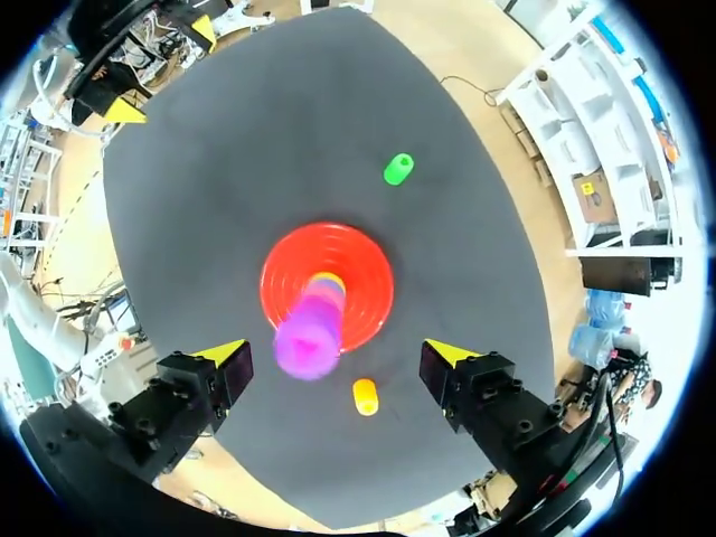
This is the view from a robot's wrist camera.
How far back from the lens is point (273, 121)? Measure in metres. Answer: 0.298 metres
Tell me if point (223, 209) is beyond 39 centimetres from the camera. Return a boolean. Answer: false
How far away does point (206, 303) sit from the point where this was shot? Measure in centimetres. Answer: 30.2 centimetres
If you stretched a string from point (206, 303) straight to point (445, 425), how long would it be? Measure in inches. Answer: 17.6 inches
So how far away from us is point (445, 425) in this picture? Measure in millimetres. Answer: 317 millimetres
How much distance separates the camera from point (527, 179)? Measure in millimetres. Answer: 1043 millimetres
